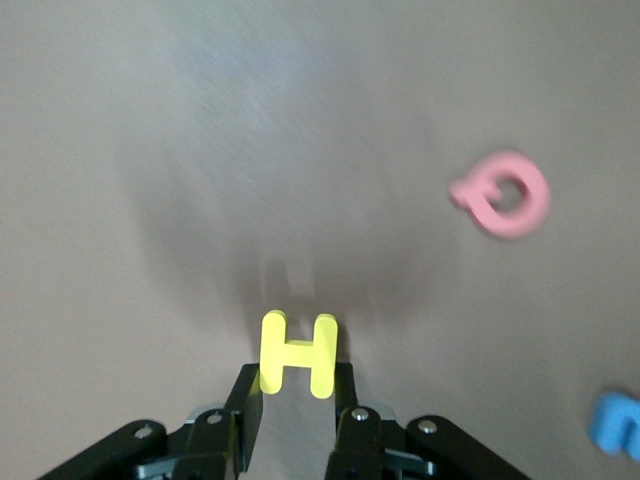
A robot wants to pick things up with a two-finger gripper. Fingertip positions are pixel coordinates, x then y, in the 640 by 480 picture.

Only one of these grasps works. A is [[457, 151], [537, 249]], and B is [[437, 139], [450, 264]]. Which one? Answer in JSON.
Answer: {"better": "A", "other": "slips"}

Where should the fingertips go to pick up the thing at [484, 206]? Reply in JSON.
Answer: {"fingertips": [[496, 132], [507, 258]]}

